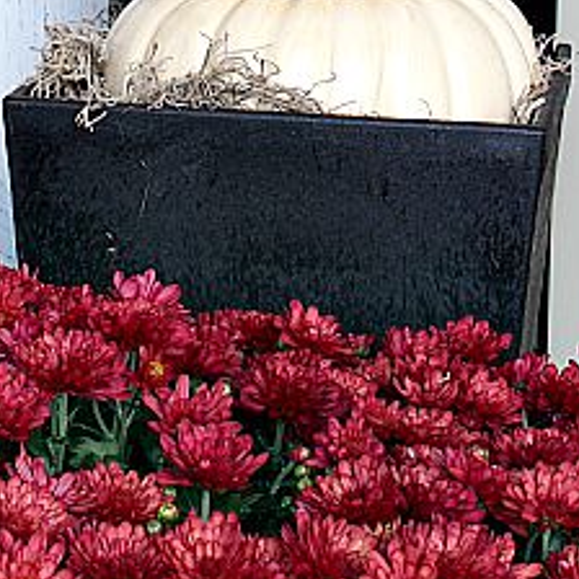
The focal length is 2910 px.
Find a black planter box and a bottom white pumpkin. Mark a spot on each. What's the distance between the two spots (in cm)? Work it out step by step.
Black planter box: at (293, 210), depth ≈ 195.9 cm
Bottom white pumpkin: at (345, 45), depth ≈ 201.4 cm
Offset in the image plane ≈ 11.5 cm
Depth offset = 201.4 - 195.9 = 5.5 cm
Straight-line distance = √(offset in the image plane² + depth offset²) = √(11.5² + 5.5²) = 12.7 cm
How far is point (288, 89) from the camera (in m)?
1.985
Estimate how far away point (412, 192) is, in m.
1.941
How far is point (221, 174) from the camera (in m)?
1.973
